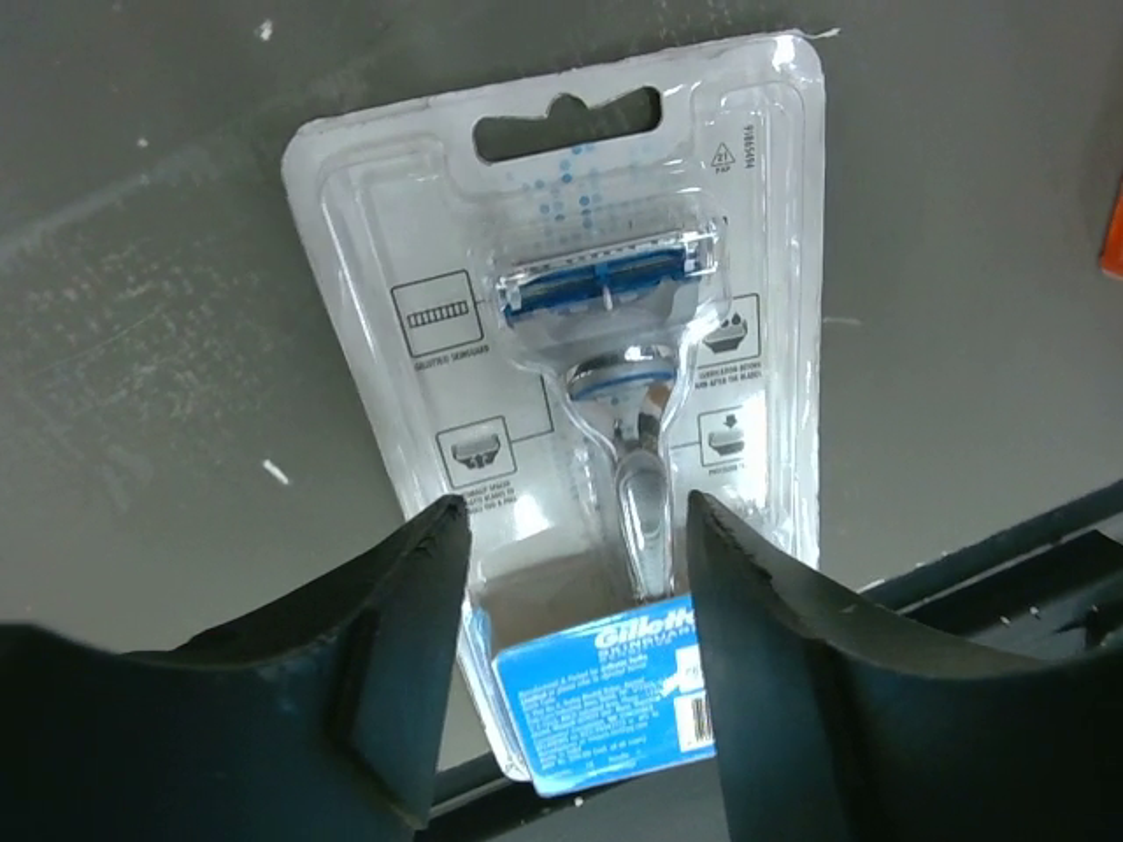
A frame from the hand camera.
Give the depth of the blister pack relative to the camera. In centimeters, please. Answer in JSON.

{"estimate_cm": 14.2}

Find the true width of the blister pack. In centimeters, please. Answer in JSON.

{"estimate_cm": 10.5}

